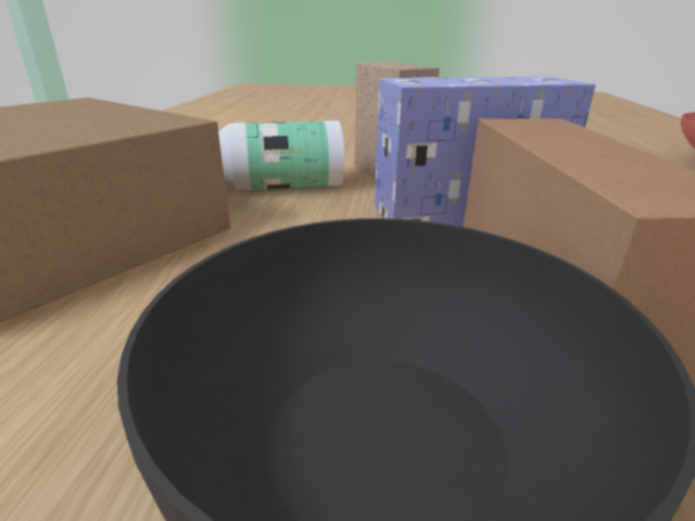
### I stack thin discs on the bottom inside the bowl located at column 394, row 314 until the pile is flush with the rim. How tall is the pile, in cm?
6.1 cm

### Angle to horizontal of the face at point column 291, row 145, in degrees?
59 degrees

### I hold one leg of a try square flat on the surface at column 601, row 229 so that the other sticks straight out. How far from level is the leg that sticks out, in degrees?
0 degrees

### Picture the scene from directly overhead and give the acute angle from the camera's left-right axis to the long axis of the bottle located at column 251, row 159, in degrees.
11 degrees

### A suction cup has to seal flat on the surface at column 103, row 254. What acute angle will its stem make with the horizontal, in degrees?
0 degrees

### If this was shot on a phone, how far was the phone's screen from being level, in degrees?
62 degrees

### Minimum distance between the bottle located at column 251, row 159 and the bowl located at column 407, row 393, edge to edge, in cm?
21.8 cm

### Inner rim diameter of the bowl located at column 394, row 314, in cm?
17.1 cm

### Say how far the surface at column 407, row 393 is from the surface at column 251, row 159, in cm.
29.4 cm

